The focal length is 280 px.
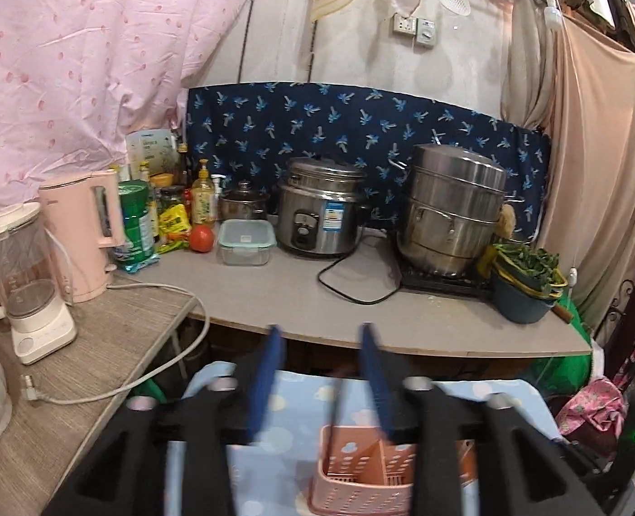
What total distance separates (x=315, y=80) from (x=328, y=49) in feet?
0.487

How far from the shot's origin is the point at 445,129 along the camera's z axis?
84.3 centimetres

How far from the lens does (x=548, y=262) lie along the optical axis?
50.6 cm

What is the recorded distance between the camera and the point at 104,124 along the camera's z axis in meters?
0.549

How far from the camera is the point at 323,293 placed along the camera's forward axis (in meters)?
0.639

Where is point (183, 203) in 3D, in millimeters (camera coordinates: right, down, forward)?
(-425, -173, 802)

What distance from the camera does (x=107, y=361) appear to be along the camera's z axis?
0.316m

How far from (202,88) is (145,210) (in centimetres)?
61.3

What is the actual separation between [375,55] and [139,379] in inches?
47.33

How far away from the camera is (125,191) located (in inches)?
20.56

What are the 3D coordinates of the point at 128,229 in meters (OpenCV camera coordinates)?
(-0.446, -0.067, 0.548)

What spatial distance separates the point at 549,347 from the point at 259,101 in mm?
1193

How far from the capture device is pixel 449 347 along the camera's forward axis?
503mm

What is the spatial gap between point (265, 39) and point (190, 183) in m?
0.663

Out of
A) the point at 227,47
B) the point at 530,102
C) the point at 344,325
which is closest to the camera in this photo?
the point at 344,325

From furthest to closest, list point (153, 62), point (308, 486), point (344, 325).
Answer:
point (153, 62) → point (344, 325) → point (308, 486)

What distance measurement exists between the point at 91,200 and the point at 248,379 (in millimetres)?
543

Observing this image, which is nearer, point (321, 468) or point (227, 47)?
point (321, 468)

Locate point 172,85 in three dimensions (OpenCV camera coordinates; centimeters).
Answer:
(-50.9, -60.3, 74.0)

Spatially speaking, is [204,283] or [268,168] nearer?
[204,283]

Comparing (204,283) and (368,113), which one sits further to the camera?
(368,113)

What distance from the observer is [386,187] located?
3.227 feet

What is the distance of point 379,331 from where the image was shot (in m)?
0.537
